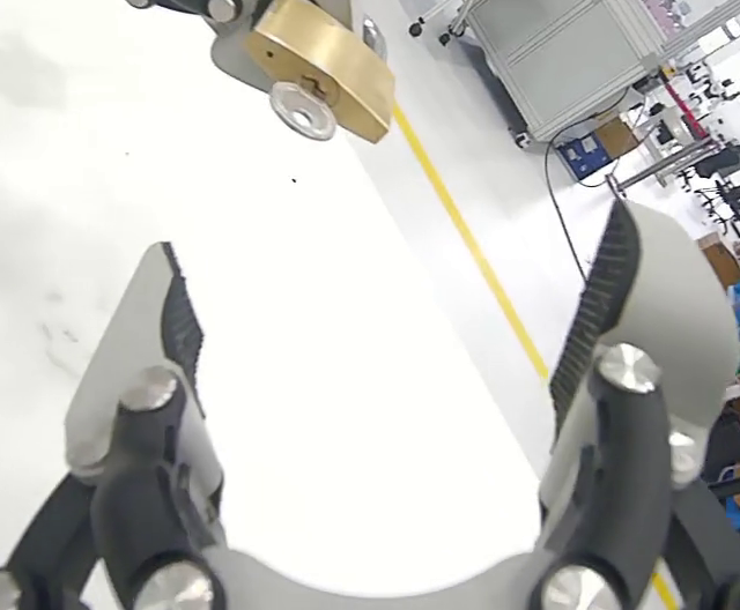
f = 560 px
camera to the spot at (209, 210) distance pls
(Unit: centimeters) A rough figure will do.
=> 35 cm
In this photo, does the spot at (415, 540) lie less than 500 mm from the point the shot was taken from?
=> yes
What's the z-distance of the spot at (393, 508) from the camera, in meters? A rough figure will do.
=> 0.36 m
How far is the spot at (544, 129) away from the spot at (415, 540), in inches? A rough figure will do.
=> 116 in
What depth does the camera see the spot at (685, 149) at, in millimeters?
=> 3929 mm
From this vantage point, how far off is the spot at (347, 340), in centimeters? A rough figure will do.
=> 39 cm
